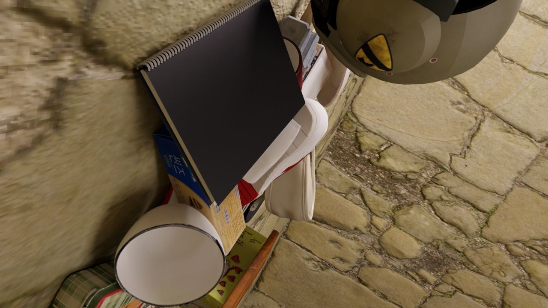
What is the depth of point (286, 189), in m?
0.71
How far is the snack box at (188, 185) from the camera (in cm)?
48.0
